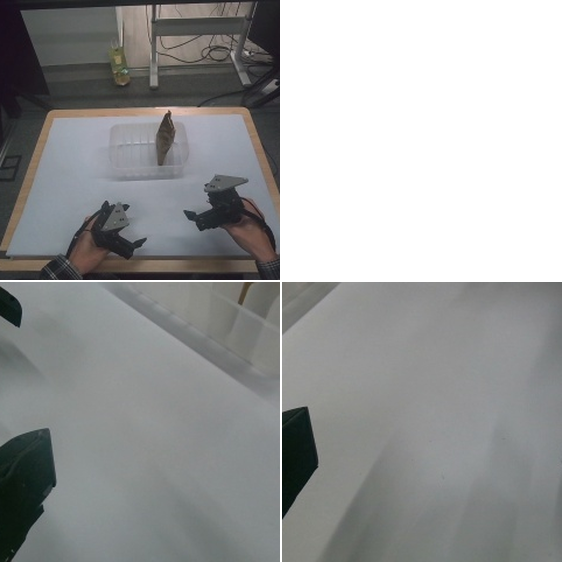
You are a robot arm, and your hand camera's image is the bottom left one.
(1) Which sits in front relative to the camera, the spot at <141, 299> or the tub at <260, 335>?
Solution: the tub at <260, 335>
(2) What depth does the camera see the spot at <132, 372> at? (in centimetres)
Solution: 22.7 centimetres
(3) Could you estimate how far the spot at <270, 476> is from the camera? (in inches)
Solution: 6.7 inches
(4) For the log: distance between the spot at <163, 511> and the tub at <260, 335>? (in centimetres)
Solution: 14.7 centimetres
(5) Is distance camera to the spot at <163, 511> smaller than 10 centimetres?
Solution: no
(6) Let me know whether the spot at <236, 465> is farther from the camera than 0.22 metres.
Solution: no
